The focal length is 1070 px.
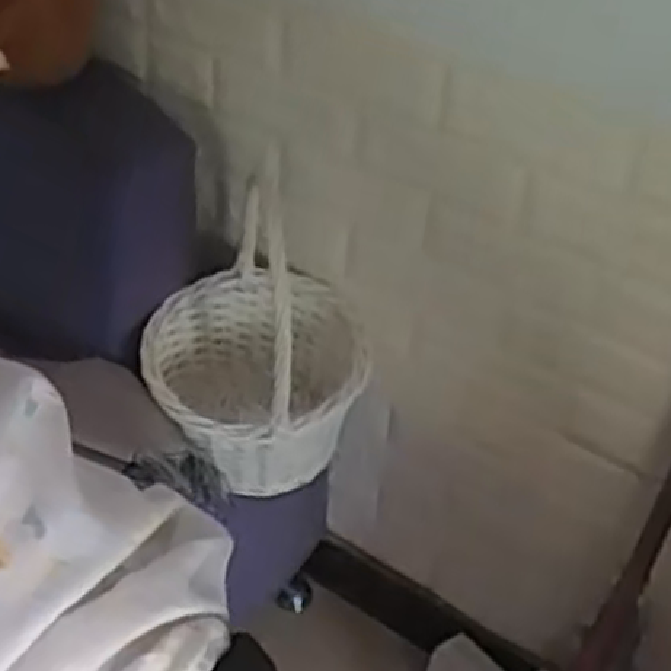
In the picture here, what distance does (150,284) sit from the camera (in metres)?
1.170

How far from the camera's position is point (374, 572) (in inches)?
57.61

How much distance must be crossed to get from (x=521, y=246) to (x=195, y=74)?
1.342 feet

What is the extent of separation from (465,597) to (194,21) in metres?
0.786

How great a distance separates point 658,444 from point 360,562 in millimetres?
499

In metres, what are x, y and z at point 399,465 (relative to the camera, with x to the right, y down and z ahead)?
(0.079, 0.161, 1.346)

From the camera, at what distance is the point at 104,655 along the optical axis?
0.317 m

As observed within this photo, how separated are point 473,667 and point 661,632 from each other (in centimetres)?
24.4

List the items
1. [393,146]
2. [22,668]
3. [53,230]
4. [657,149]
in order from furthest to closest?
1. [53,230]
2. [393,146]
3. [657,149]
4. [22,668]

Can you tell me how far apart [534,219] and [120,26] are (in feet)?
1.743

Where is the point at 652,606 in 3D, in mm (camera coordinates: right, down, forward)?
(356, 305, 1238)

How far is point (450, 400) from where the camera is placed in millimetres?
1246

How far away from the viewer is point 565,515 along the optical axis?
4.095ft

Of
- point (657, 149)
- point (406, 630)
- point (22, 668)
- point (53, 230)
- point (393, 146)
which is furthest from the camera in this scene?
point (406, 630)

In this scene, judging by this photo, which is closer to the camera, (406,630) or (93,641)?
(93,641)

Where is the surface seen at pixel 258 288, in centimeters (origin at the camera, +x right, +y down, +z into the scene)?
(-9.0, -5.4, 124.4)

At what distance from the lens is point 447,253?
1.137 meters

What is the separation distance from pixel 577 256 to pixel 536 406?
206 millimetres

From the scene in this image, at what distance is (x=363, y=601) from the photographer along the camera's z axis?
1.501m

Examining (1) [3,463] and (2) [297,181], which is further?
(2) [297,181]

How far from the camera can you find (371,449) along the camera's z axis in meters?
1.356

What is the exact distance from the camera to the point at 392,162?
3.610 ft

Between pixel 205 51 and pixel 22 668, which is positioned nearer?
pixel 22 668
